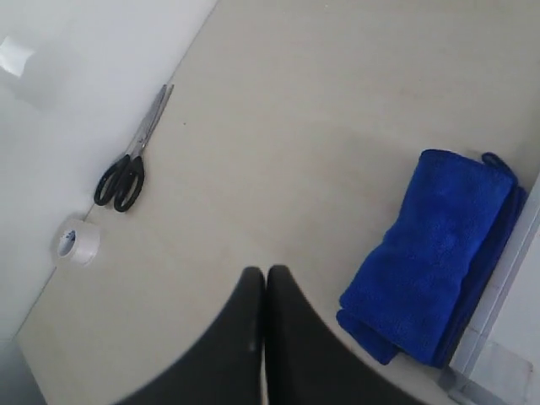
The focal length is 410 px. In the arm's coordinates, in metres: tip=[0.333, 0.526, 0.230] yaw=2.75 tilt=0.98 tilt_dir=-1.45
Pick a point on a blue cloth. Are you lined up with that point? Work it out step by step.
Blue cloth: pixel (409, 301)
Where the gripper would land if lowered straight down: (452, 349)
Gap right in the picture: about -0.017 m
Gap up in the picture: about 0.029 m
Picture right, in the arm's axes = (cos(yaw), sin(yaw)) = (cos(2.75), sin(2.75)) = (-0.924, 0.382)
Picture up, in the arm's axes = (-sin(yaw), cos(yaw)) = (-0.382, -0.924)
Move = gap right * picture right + gap up * picture up = -0.017 * (-0.924, 0.382) + 0.029 * (-0.382, -0.924) = (0.005, -0.033) m
Target = tip + move = (0.333, 0.526) + (0.005, -0.033) = (0.338, 0.493) m
Distance to move = sqrt(0.005^2 + (-0.033)^2) = 0.033 m
Lined up (within 0.02 m)? 0.033 >= 0.02, so no
